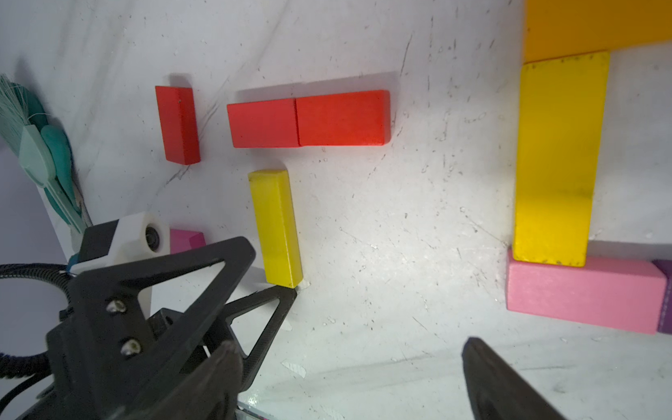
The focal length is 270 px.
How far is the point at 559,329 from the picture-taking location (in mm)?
154

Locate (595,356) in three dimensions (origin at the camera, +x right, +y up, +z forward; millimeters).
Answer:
(147, -77, 149)

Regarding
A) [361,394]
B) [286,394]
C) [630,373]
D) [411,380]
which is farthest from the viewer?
[286,394]

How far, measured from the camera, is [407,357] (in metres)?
0.211

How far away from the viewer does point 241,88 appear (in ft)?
0.689

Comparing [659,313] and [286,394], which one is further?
[286,394]

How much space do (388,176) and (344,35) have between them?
84mm

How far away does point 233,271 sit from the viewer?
0.490 ft

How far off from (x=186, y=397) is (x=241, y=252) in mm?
85

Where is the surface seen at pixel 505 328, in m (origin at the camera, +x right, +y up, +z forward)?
(0.107, -0.069, 0.168)

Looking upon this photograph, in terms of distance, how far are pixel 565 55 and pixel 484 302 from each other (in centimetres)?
13.1

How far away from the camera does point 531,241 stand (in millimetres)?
134

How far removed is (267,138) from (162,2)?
5.72 inches

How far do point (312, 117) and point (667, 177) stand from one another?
17.8cm

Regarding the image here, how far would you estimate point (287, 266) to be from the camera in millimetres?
224

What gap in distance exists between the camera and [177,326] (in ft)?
0.430

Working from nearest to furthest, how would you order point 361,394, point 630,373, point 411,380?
point 630,373 < point 411,380 < point 361,394

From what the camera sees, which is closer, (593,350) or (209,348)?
(593,350)

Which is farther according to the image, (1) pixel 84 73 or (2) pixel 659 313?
(1) pixel 84 73

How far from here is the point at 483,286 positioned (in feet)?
0.549

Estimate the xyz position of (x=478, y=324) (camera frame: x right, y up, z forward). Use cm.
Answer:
(9.4, -7.0, 17.6)

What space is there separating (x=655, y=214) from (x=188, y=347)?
224mm

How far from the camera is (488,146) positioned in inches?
5.64
